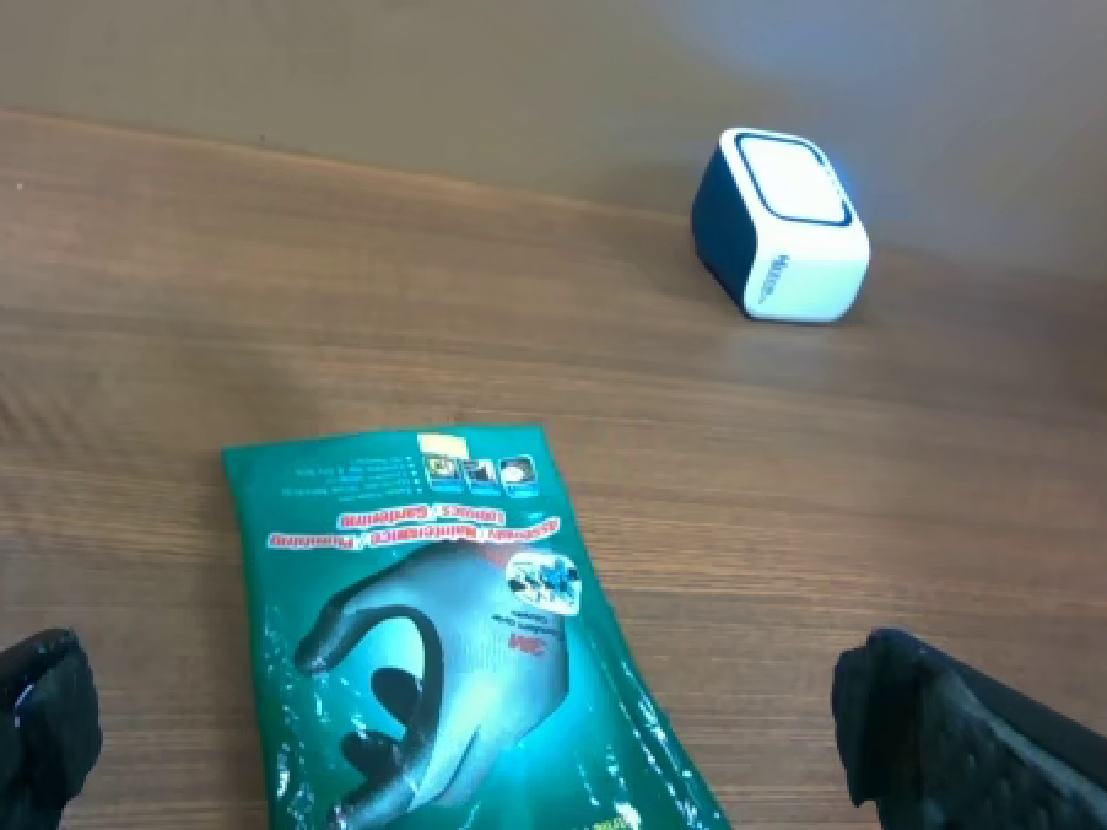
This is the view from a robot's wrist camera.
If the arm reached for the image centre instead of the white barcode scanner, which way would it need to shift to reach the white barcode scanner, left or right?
Right.

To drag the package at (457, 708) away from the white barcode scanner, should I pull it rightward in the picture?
No.

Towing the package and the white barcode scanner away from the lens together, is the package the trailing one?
Yes.

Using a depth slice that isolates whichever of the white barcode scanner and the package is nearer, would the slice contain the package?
Yes.

